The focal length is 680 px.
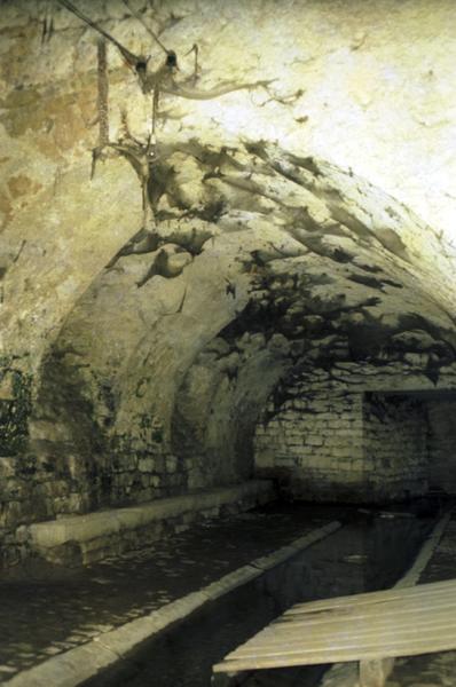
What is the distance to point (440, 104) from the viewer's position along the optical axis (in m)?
3.04

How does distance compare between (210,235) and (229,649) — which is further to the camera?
(210,235)

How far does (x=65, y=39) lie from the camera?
3.69 m

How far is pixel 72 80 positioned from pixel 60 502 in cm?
334

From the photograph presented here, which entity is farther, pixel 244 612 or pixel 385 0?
pixel 244 612

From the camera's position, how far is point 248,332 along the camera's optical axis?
795 centimetres

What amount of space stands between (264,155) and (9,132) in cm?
149

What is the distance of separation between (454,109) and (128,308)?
3685mm

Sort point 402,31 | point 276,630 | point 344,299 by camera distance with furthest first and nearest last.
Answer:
point 344,299
point 276,630
point 402,31

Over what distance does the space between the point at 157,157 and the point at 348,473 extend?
7297 millimetres

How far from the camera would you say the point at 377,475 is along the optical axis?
10.6 m

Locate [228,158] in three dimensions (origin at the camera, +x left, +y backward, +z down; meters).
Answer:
(0.00, -4.30, -1.17)

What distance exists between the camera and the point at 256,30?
3.38 meters

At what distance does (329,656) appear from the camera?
313 centimetres

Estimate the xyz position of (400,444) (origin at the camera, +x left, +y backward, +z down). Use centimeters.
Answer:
(-290, -1145, 171)

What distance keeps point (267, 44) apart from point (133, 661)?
3.31 metres

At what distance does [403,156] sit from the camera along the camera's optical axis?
3191 mm

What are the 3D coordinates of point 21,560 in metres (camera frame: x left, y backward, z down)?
(1.54, -5.08, 1.62)

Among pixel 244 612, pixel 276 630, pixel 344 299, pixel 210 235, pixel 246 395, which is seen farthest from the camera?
pixel 246 395

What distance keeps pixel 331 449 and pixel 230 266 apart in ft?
16.9

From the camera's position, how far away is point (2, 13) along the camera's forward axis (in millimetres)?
3611

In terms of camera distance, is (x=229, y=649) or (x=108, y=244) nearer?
(x=229, y=649)

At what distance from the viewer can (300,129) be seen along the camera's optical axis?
140 inches
